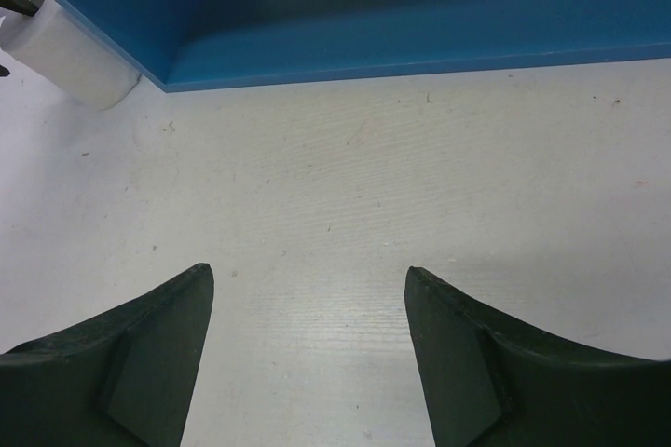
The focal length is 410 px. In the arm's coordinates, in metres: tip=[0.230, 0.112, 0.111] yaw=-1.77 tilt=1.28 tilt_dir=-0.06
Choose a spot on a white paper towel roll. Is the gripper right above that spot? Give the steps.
White paper towel roll: pixel (43, 39)
Going straight down, the gripper lands at: (391, 316)
Error right in the picture ~ -0.296 m
Error up in the picture ~ 0.267 m
Picture right, in the arm's axes = (cos(yaw), sin(yaw)) = (cos(-1.77), sin(-1.77)) = (-0.198, -0.980)
Picture up, in the arm's axes = (-sin(yaw), cos(yaw)) = (0.980, -0.198)
Move = error right * picture right + error up * picture up = -0.296 * (-0.198, -0.980) + 0.267 * (0.980, -0.198) = (0.320, 0.237) m
Goal = tip + move = (0.230, 0.112) + (0.320, 0.237) = (0.550, 0.349) m
Length of the move = sqrt(0.320**2 + 0.237**2) = 0.398 m
Lined up (within 0.02 m)? 0.398 >= 0.02, so no
